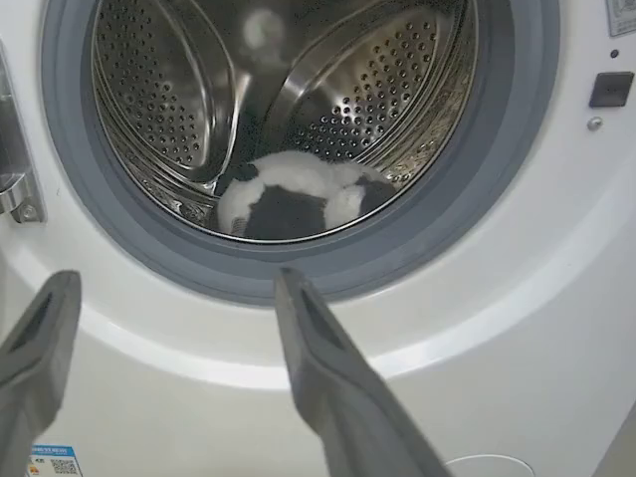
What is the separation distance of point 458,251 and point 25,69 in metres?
0.349

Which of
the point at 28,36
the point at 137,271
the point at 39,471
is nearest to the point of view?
the point at 28,36

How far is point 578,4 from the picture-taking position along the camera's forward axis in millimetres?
336

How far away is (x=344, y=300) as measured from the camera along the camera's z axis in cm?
42.7

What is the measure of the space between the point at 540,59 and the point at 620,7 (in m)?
0.050

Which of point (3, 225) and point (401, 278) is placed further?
point (401, 278)

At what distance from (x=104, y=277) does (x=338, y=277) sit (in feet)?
0.647

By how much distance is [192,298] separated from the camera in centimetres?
41.1

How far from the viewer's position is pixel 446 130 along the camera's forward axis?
0.431 metres

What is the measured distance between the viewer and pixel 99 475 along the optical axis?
0.494 meters

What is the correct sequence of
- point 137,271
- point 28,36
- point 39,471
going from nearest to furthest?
point 28,36 < point 137,271 < point 39,471

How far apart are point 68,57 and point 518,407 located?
469mm

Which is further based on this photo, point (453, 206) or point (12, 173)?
point (453, 206)

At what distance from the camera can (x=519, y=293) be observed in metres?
0.430

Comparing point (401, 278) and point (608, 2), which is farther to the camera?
point (401, 278)

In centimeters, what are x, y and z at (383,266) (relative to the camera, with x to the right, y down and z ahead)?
(4.8, 2.3, 41.1)

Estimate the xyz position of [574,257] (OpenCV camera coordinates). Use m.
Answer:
(0.182, 0.015, 0.413)

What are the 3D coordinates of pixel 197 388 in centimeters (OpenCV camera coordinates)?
(-11.0, 14.0, 43.6)

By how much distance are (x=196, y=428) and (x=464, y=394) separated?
0.246m

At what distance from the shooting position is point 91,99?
34.2cm

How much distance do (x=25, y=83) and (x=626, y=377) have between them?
53.6 centimetres

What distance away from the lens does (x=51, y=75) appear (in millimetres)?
304

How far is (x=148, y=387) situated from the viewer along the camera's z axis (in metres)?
0.429
